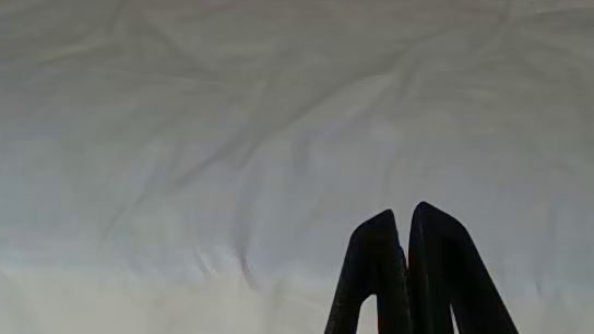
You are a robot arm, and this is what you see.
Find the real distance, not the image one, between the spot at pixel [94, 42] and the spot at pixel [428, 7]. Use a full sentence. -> The spot at pixel [94, 42] and the spot at pixel [428, 7] sit about 247 millimetres from each other.
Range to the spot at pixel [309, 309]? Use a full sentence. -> The distance between the camera and the spot at pixel [309, 309] comes out to 379 millimetres.
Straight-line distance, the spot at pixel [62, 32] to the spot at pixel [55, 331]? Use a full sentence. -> Going straight from the spot at pixel [62, 32] to the spot at pixel [55, 331] covers 236 millimetres.
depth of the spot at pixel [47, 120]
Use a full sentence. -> The distance between the lens and the spot at pixel [47, 120] is 460 millimetres.
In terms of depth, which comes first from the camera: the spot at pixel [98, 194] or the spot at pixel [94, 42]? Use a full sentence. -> Out of the spot at pixel [98, 194] and the spot at pixel [94, 42], closest to the camera is the spot at pixel [98, 194].
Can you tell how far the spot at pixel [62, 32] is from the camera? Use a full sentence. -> The distance between the lens and the spot at pixel [62, 32] is 552 millimetres.
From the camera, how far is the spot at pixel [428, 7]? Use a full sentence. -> Looking through the camera, the spot at pixel [428, 7] is about 554 millimetres away.
